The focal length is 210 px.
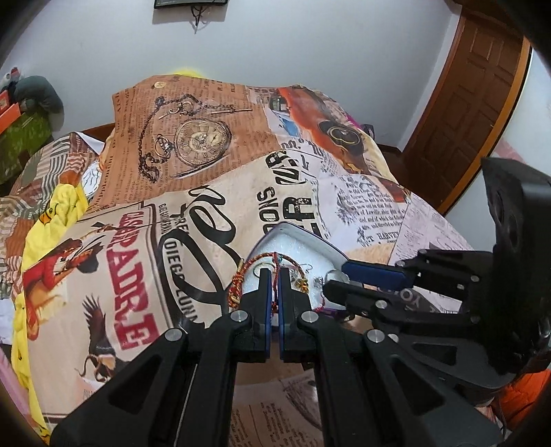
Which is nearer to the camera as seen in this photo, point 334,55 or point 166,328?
point 166,328

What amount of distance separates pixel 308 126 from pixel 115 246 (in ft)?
1.930

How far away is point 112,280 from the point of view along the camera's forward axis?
14.9 cm

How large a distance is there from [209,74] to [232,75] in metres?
0.146

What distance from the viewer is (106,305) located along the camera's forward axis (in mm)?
133

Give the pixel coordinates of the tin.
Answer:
(303,228)

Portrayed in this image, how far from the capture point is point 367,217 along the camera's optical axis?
0.884 feet

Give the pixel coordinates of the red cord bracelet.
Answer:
[238, 289]

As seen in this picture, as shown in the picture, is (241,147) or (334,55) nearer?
(241,147)

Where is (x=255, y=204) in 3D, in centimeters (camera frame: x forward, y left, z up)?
(25.4, 2.5, 2.1)

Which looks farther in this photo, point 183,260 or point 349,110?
point 349,110

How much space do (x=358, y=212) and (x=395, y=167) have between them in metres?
1.875

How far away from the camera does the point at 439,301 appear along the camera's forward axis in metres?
0.189

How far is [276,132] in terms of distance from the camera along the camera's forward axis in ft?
1.401

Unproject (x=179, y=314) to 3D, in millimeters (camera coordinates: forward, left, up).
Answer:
(160, 85, -82)

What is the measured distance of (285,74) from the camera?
1139mm

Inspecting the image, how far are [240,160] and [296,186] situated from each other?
16.0 centimetres

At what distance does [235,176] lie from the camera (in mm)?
286

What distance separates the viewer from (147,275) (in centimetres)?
15.9
